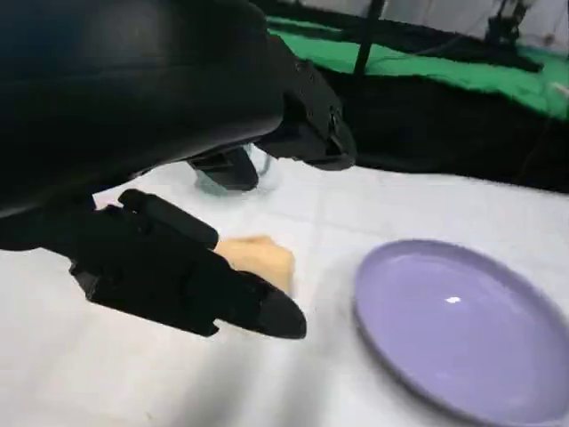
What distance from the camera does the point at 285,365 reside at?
0.283 m

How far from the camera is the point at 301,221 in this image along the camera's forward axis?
0.450 meters

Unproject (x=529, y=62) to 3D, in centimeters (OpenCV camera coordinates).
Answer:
(69.4, -44.2, 100.0)

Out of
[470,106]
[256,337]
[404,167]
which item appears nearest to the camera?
[256,337]

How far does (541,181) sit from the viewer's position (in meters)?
0.817

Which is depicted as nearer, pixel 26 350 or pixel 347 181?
pixel 26 350

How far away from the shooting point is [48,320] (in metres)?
0.290

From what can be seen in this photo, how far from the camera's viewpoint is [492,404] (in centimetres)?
26.9

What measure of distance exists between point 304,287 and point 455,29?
1.273 meters

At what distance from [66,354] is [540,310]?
0.425 meters

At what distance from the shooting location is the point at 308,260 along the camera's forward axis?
0.389 m

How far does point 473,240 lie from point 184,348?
0.378 meters

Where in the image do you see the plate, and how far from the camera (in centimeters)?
(462,338), 32.0 centimeters

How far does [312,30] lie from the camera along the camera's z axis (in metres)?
1.029

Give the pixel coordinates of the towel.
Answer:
[259, 258]

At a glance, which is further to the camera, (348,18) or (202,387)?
(348,18)

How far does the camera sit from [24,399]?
239 mm

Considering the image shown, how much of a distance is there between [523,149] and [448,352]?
2.244 feet

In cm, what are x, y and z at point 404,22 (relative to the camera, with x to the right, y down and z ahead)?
(41.7, -69.6, 125.1)
